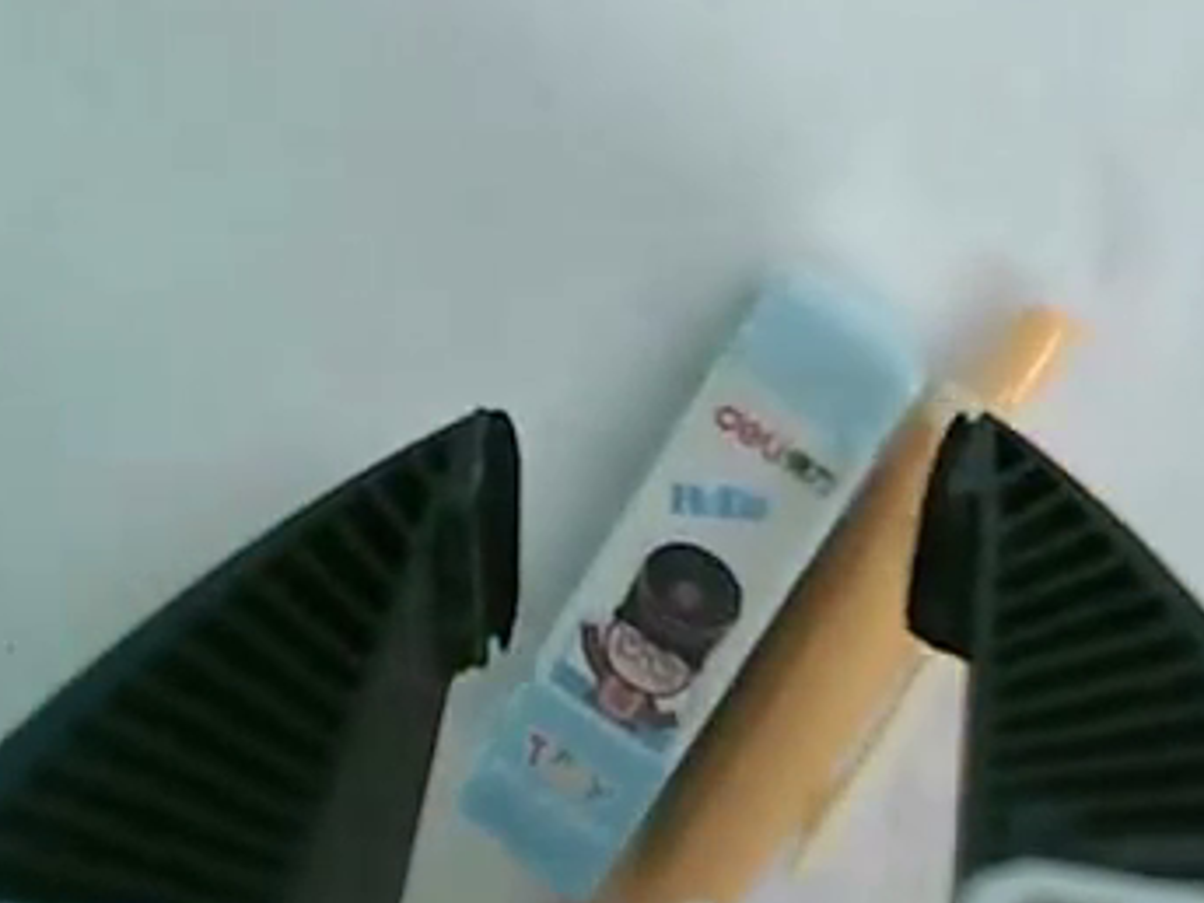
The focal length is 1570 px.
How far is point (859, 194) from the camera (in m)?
0.16
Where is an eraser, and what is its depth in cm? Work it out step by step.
Pixel: (817, 376)
Opposite edges: (511, 851), (867, 299)
Size in the image = sqrt((867 - 511)^2 + (851 - 299)^2) = 657 px
Real size ≈ 6.8 cm
Distance from the camera = focal length * real size / size in the image = 1570 * 6.8 / 657 = 16.2 cm
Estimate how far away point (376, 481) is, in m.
0.12
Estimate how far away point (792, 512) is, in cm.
15.4
